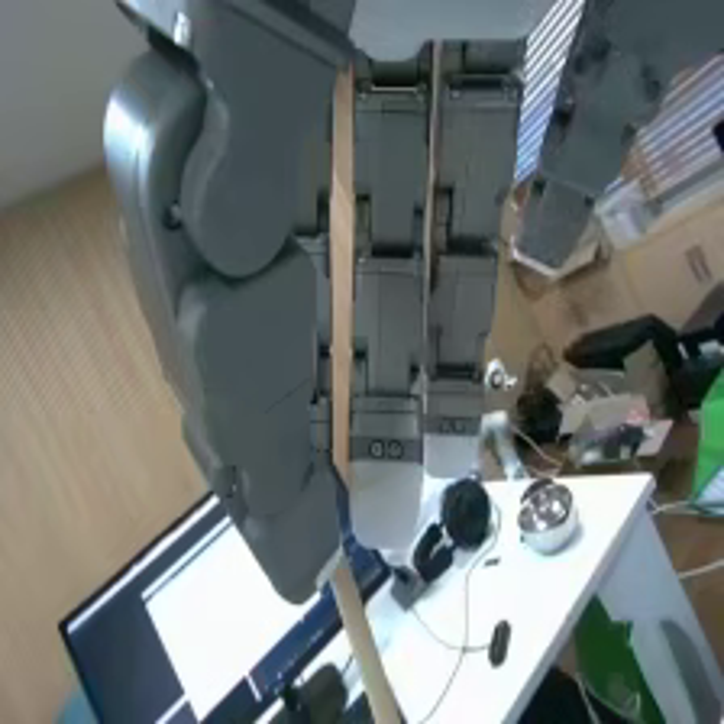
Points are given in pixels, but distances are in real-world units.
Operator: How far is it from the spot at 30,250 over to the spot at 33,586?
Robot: About 4.2 ft
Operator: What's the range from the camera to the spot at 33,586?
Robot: About 6.9 ft
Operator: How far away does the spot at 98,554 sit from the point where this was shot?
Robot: About 7.3 ft
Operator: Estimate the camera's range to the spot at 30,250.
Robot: About 7.6 ft
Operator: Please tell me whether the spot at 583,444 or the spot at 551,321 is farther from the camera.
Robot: The spot at 551,321
